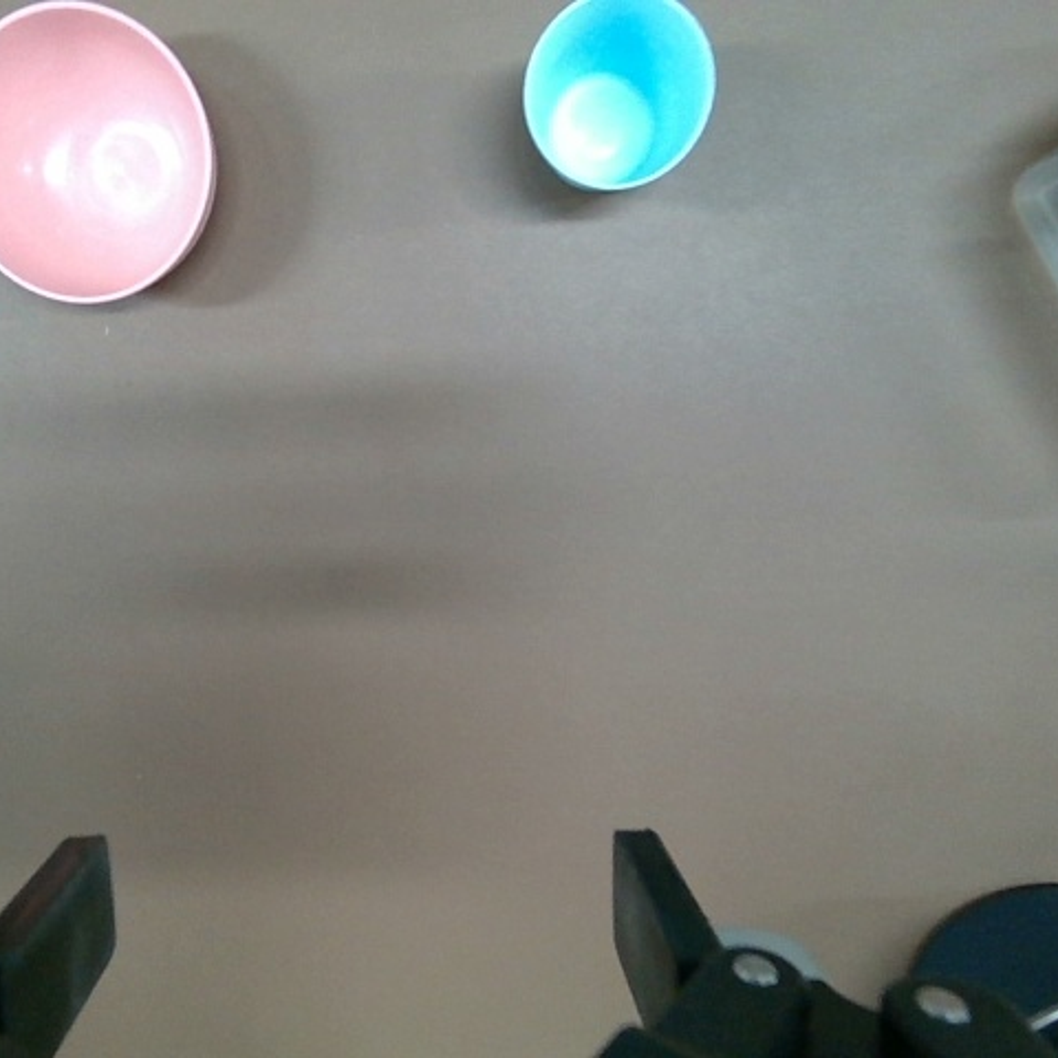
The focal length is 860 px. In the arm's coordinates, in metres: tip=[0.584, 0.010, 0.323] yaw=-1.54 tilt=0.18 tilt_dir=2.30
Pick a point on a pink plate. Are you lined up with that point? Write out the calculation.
Pink plate: pixel (76, 133)
Where the gripper would land: (477, 504)
Offset right in the image ~ -0.207 m
Offset up in the image ~ 0.199 m
Image right, in the arm's axes = (cos(yaw), sin(yaw)) = (cos(-1.54), sin(-1.54)) = (0.031, -1.000)
Image up, in the arm's axes = (-sin(yaw), cos(yaw)) = (1.000, 0.031)
Move = offset right * image right + offset up * image up = -0.207 * (0.031, -1.000) + 0.199 * (1.000, 0.031) = (0.193, 0.213) m
New position = tip + move = (0.584, 0.010) + (0.193, 0.213) = (0.777, 0.223) m
Distance to move = sqrt(0.193**2 + 0.213**2) = 0.287 m
Lined up (within 0.02 m)? 0.287 >= 0.02, so no
